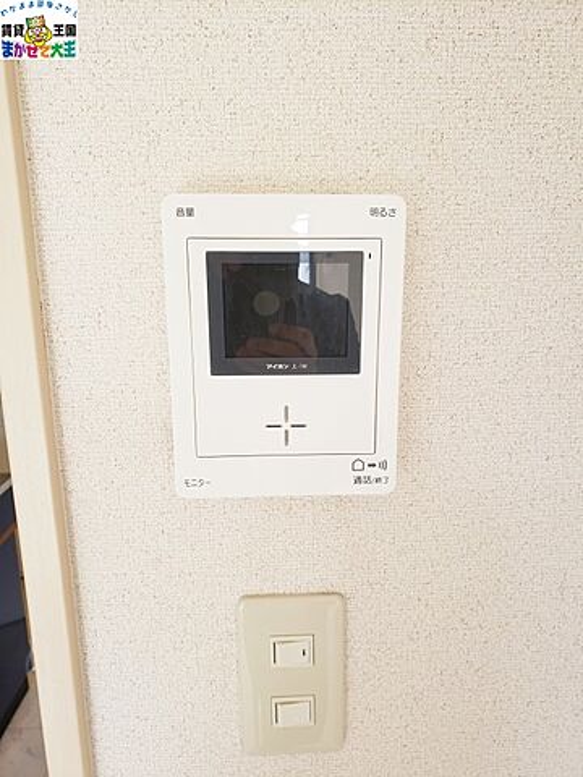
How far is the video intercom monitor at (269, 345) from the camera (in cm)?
32.9
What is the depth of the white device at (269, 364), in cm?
32.9
